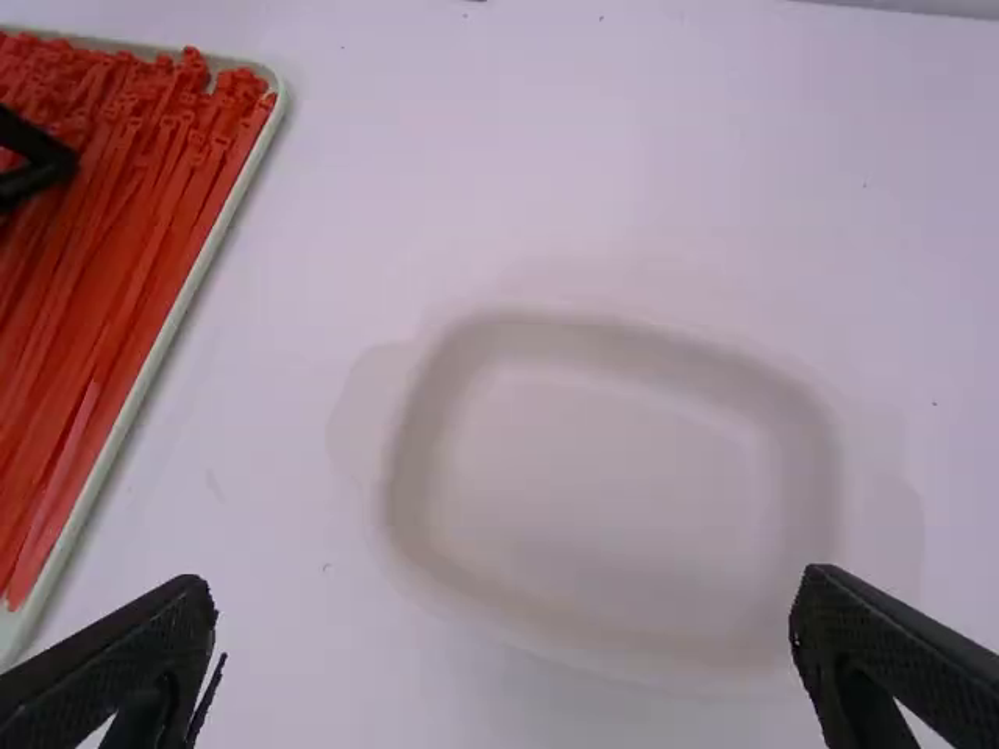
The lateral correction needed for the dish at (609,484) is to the right.
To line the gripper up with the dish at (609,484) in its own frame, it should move 4.8 cm to the right and 9.3 cm down.
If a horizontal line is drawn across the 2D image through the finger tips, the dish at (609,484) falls above it.
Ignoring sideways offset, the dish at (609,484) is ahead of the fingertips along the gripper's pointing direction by 16.4 cm.
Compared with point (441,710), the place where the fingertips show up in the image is higher.
